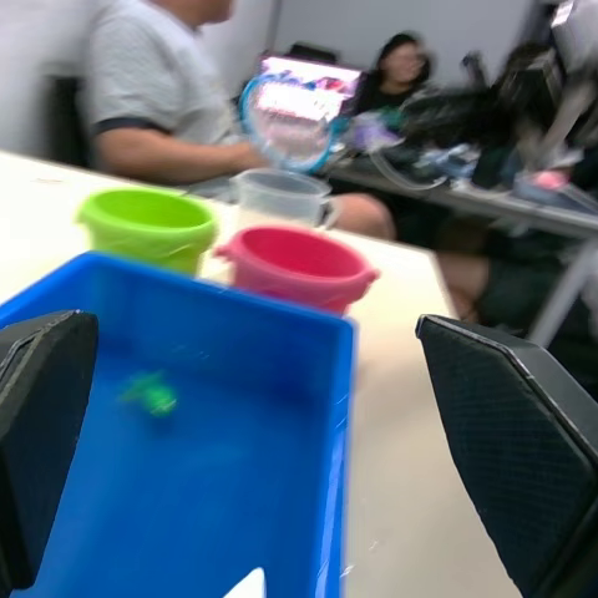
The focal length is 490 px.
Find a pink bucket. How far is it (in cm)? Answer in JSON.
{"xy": [294, 277], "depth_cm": 35.2}
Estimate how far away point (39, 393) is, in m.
0.066
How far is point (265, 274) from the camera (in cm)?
36.0
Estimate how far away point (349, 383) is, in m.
0.258
